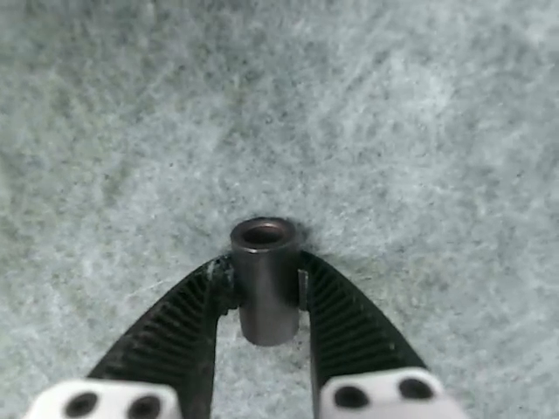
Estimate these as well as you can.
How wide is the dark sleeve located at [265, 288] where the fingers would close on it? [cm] I'd say 1.7 centimeters.
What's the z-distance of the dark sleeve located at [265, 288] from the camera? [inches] About 4.2 inches from the camera.
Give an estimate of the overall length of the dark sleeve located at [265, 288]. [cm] It's 3.9 centimeters long.
